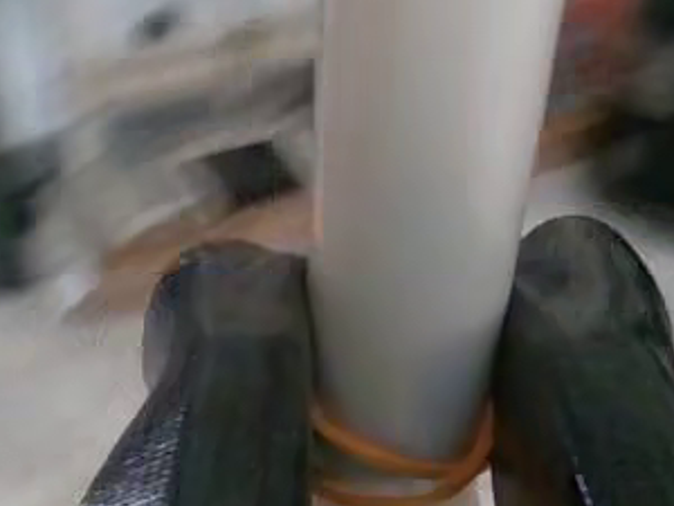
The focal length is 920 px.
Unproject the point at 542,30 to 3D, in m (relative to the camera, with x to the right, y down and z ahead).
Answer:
(0.017, -0.018, 0.075)

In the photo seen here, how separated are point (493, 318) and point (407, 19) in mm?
31

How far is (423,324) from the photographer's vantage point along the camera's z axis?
0.084 meters

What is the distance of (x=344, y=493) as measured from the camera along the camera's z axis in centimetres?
9.1

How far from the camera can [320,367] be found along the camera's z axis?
0.294 feet

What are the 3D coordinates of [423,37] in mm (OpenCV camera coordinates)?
(7, -17, 71)

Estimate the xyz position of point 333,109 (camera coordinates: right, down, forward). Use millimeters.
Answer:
(0, -12, 77)

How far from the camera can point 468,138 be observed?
0.250 ft

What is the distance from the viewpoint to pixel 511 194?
0.273ft

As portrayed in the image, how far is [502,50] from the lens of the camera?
0.073 metres

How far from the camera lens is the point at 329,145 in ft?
0.258

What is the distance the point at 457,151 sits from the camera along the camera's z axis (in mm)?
76

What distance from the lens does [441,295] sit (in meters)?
0.083
